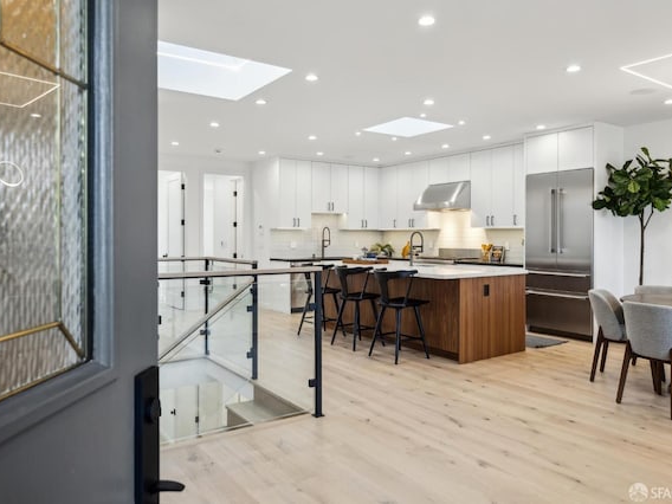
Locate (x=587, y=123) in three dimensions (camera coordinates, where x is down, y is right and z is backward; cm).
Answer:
(-157, 307, -618)

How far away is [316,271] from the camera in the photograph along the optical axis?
3583 millimetres

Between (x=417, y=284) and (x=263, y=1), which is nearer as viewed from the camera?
(x=263, y=1)

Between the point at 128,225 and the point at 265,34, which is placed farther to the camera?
the point at 265,34

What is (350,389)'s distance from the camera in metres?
4.13

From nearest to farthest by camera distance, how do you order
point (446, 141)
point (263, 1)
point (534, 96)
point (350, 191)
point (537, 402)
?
point (263, 1) → point (537, 402) → point (534, 96) → point (446, 141) → point (350, 191)

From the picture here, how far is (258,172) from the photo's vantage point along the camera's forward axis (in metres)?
9.18

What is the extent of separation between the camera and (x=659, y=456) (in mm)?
2915

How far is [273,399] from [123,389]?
11.3 feet

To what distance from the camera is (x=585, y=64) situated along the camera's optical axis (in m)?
4.14

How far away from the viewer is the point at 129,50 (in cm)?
62

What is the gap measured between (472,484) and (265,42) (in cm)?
318

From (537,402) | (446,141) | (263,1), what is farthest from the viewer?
(446,141)

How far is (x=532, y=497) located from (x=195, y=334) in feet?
8.30

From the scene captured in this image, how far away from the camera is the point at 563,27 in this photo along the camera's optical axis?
3.43 m

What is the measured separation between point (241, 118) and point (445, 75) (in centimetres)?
260

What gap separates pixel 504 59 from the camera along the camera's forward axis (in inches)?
158

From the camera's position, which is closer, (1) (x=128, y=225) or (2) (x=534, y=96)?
(1) (x=128, y=225)

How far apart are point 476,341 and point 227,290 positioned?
2666mm

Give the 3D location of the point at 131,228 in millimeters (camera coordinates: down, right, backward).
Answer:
(-29, -257, -629)

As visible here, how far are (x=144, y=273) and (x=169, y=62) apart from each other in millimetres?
4572

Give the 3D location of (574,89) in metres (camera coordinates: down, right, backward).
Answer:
(-1.55, 2.26, -4.81)

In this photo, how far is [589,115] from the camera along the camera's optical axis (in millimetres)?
5836
